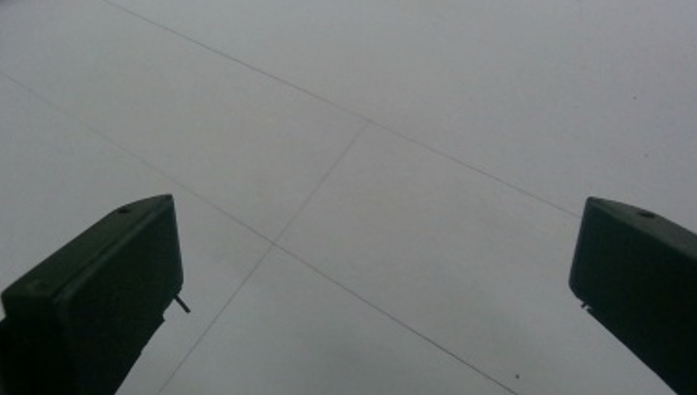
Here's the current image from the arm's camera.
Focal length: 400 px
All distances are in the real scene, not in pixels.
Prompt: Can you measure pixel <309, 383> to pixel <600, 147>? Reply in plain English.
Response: About 19.6 cm.

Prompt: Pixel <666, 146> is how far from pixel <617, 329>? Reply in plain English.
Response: ~19.2 cm

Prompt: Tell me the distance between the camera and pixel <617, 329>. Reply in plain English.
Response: 8.3 cm, roughly.

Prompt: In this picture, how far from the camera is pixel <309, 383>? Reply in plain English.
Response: Approximately 16.9 cm.

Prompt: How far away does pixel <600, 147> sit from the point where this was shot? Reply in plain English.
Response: I'd say 22.3 cm.

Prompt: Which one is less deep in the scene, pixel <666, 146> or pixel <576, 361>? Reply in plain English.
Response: Going with pixel <576, 361>.

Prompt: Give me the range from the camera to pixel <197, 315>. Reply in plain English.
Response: About 18.4 cm from the camera.

